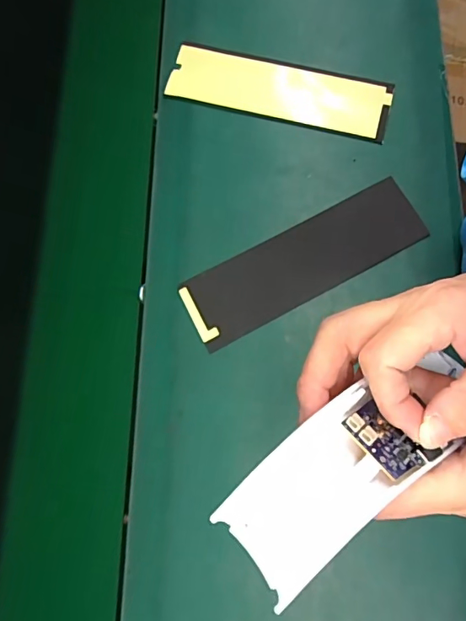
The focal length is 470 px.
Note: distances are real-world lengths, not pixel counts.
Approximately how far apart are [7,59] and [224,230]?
2.678 feet

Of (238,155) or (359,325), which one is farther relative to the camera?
(238,155)

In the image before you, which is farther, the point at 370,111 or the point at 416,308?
the point at 370,111

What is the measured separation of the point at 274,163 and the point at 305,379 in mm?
451

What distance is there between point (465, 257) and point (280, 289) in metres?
0.215

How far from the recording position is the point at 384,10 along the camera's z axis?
62.7 cm

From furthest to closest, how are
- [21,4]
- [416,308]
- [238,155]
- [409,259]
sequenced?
1. [21,4]
2. [238,155]
3. [409,259]
4. [416,308]

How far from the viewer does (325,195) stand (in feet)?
1.897

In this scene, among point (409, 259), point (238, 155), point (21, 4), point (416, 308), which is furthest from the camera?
point (21, 4)

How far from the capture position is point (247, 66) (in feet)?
2.056

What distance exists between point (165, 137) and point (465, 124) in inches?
26.98

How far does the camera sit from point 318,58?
625 millimetres

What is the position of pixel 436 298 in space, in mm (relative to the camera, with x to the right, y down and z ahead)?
(89, -6, 193)

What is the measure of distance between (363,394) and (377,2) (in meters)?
0.678

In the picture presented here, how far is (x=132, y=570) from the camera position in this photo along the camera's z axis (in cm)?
54.2

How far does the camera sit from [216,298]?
0.571m

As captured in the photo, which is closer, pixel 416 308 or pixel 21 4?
pixel 416 308

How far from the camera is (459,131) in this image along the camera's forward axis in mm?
919

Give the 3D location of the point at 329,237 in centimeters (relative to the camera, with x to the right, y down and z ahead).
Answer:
(12.1, -9.3, 55.6)

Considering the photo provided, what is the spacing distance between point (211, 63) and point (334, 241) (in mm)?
309

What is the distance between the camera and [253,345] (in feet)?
1.841

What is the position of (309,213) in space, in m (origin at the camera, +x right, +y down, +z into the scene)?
(0.100, -0.125, 0.576)

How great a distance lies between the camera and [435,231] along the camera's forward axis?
21.34 inches
